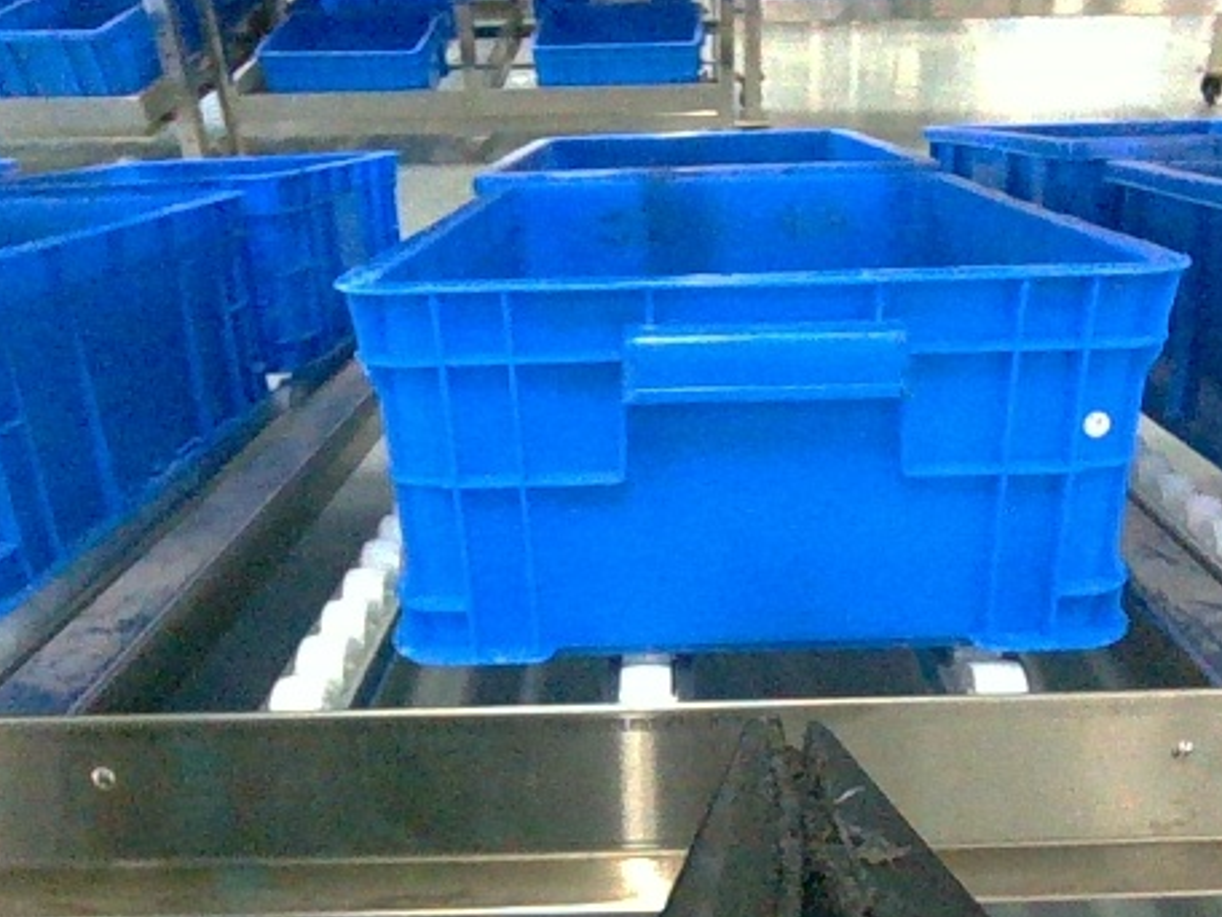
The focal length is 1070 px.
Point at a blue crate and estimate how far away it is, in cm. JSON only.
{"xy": [757, 408], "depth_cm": 40.6}
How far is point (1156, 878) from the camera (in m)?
0.428
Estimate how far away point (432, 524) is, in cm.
42.7
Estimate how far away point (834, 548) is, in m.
0.432
